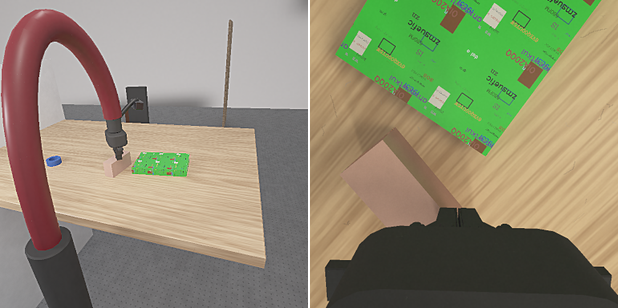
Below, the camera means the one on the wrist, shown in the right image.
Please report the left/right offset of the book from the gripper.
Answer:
10 millimetres right, more or less.
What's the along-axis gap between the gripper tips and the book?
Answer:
Still 30 millimetres.
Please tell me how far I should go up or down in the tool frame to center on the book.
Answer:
111 millimetres up in the tool frame.
